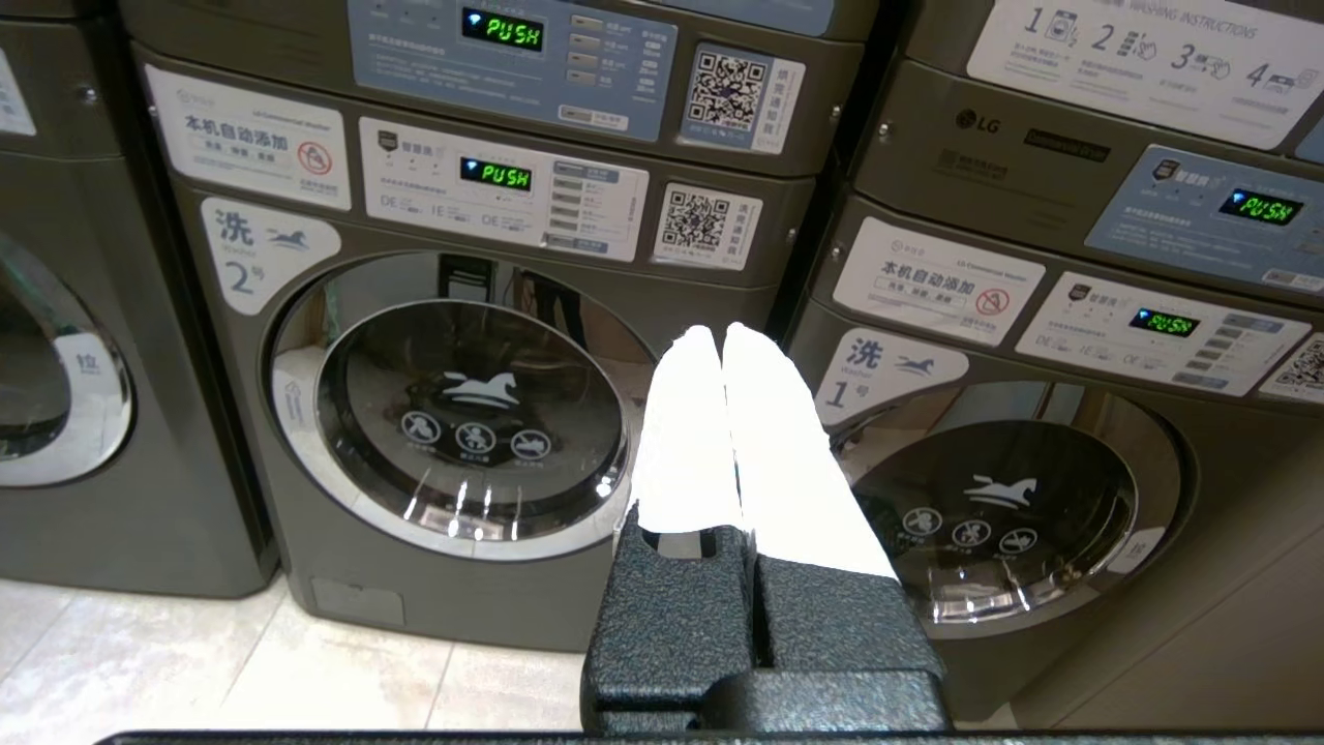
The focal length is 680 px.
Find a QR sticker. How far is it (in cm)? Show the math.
Location: (710, 218)
Opposite edges: (660, 219), (752, 237)
Span in the image = sqrt((752 - 660)**2 + (237 - 219)**2) = 94 px
Real span ~ 9.9 cm
Distance from the camera = focal length * real span / span in the image = 680 * 9.9 / 94 = 71.6 cm
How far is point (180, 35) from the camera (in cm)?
59.5
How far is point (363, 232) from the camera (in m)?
0.710
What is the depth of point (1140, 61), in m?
0.561
